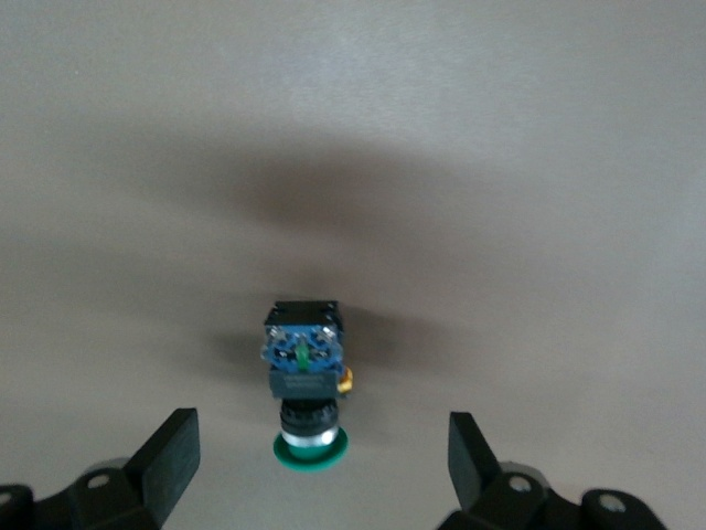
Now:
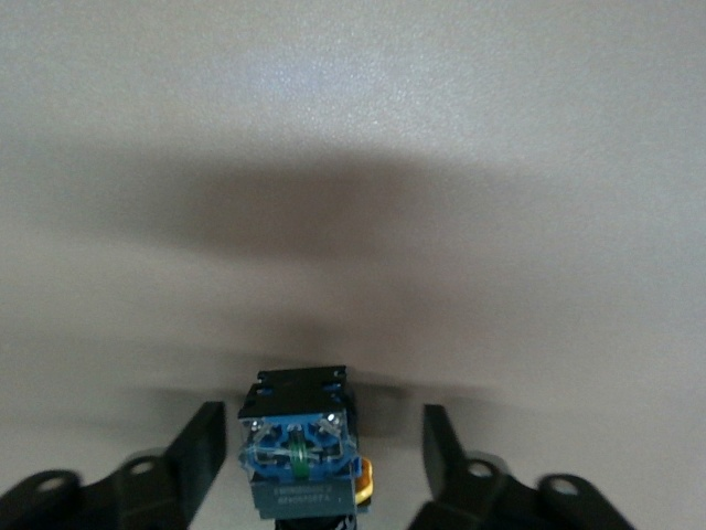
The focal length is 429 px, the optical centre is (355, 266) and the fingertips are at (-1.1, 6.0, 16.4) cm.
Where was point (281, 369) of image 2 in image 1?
[291, 300]
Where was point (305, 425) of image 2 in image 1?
[308, 334]
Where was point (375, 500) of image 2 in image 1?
[353, 399]
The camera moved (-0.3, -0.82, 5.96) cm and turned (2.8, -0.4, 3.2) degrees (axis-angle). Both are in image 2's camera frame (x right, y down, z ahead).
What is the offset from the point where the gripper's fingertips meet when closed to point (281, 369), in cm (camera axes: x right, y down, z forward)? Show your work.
In image 1: (291, 300)
Lens distortion: small
Corrected for the turn = (291, 300) rotated by (-2.8, 0.4, -3.2) degrees = (296, 325)
Parallax in y = 325 - 369 = -44 px
Pixels from centre = 325 - 266 = 59 px
Depth = (focal length * move down - pixels from centre * move ahead) / parallax = (429 * (-0.82) - 59 * 5.96) / (-44) = (-351.78 - 351.64) / (-44) = -703.42 / (-44) = 16.0 cm
Right of the camera = (x - centre x) * depth / focal length = (281 - 355) * 16.0 / 429 = -2.8 cm
Down from the camera = (y - centre y) * depth / focal length = (369 - 266) * 16.0 / 429 = 3.8 cm
Offset = (right, down, depth) - fingertips = (-2.8, 3.8, 16.0) - (-1.1, 6.0, 16.4) = (-1.7, -2.2, -0.4) cm
Would closing now pinch that exact spot? no
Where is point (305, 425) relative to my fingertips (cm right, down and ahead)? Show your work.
In image 1: (308, 334)
Lens distortion: small
Corrected for the turn = (308, 334) rotated by (-2.8, 0.4, -3.2) degrees = (315, 358)
Parallax in y = 358 - 425 = -67 px
Pixels from centre = 358 - 266 = 92 px
Depth = (focal length * move down - pixels from centre * move ahead) / parallax = (429 * (-0.82) - 92 * 5.96) / (-67) = (-351.78 - 548.32) / (-67) = -900.1 / (-67) = 13.4 cm
Right of the camera = (x - centre x) * depth / focal length = (305 - 355) * 13.4 / 429 = -1.6 cm
Down from the camera = (y - centre y) * depth / focal length = (425 - 266) * 13.4 / 429 = 5.0 cm
Offset = (right, down, depth) - fingertips = (-1.6, 5.0, 13.4) - (-1.1, 6.0, 16.4) = (-0.5, -1.0, -3.0) cm
Would closing now pinch that exact spot? maybe
